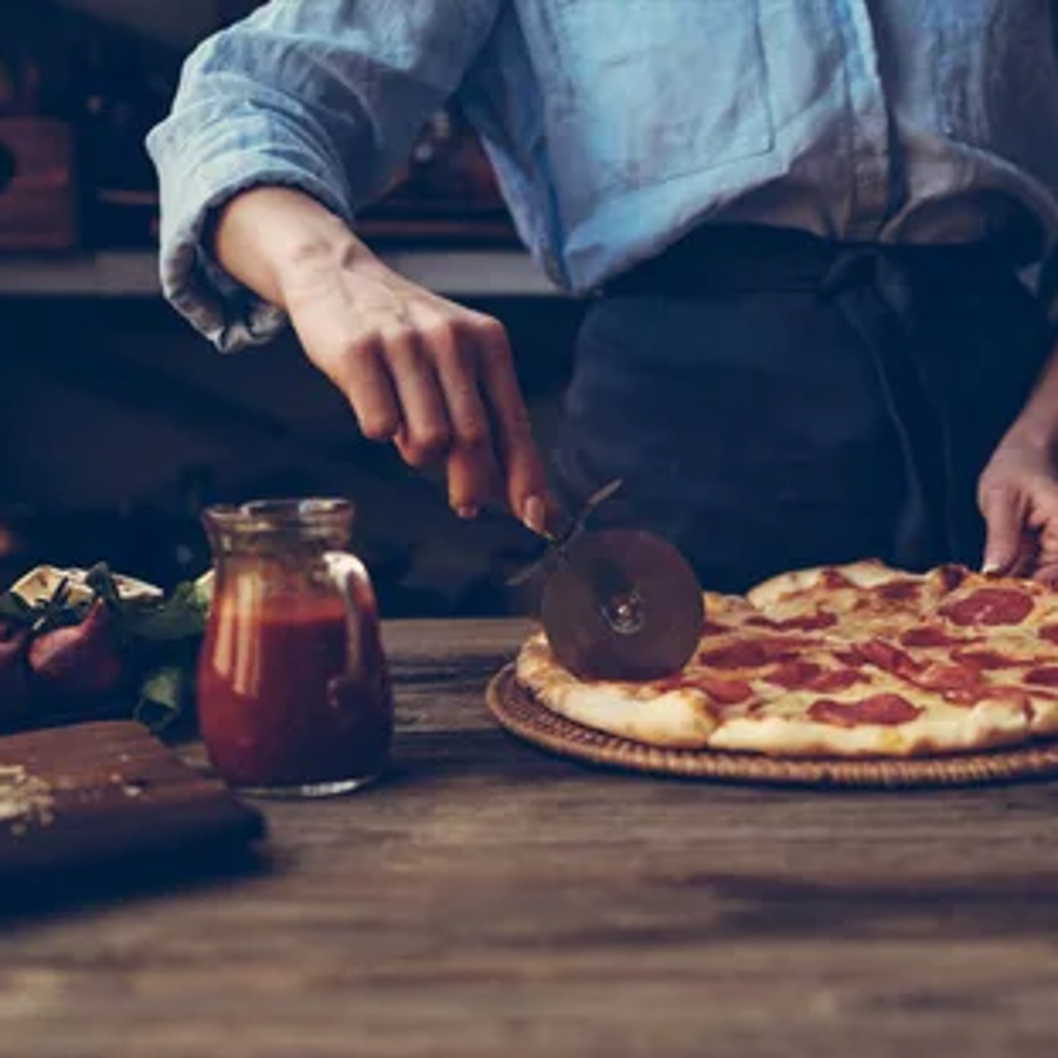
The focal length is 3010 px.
the spot at pixel (688, 331) behind the pizza at (896, 665) (depth):
0.4m.
the glass jar of tomato sauce at (294, 651) → the woven straw tray at (855, 773) length:
0.2m.
the glass jar of tomato sauce at (294, 651) depth value:
1.2m.
est. distance the spot at pixel (753, 45) to the spot at pixel (597, 576):
0.5m.
depth to the woven straw tray at (855, 773):
1.2m.
